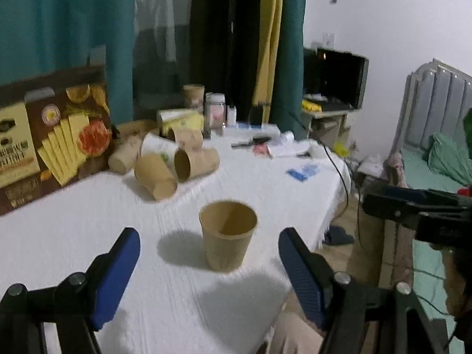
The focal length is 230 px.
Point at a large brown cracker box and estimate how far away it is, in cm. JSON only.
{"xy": [41, 134], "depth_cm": 38.2}
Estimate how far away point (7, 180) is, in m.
0.34
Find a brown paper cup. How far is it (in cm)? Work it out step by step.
Position in the image: (228, 223)
Edge pixels: (225, 200), (236, 268)
Span in the image = √((236 − 225)² + (268 − 200)²) = 69 px
True span ≈ 9.5 cm
Distance = focal length × true span / span in the image = 230 × 9.5 / 69 = 31.7 cm
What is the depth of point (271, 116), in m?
1.23
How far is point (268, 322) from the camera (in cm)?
23.1
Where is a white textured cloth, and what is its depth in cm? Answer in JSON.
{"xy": [186, 325], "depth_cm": 22.7}
